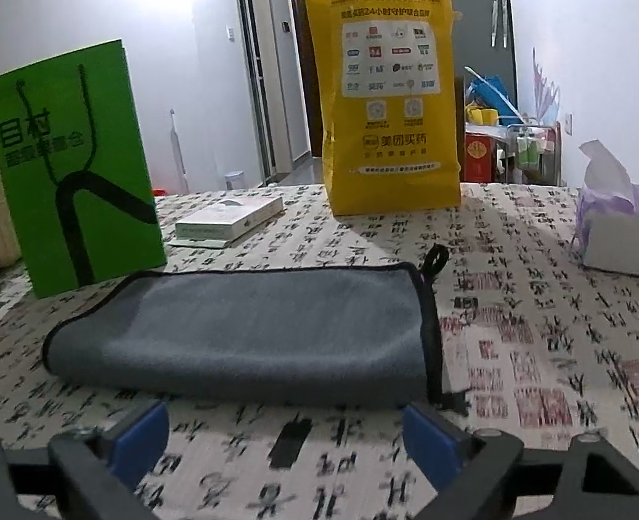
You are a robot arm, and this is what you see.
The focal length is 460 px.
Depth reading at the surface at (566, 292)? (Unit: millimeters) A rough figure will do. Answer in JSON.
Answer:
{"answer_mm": 363}
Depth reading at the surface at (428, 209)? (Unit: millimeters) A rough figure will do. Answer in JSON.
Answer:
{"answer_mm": 601}
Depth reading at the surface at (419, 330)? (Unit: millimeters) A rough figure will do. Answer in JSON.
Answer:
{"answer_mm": 294}
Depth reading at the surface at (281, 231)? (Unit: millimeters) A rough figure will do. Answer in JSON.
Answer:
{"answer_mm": 575}
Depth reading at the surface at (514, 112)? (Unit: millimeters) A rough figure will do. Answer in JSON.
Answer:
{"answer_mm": 2221}
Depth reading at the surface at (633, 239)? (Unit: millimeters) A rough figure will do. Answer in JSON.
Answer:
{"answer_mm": 362}
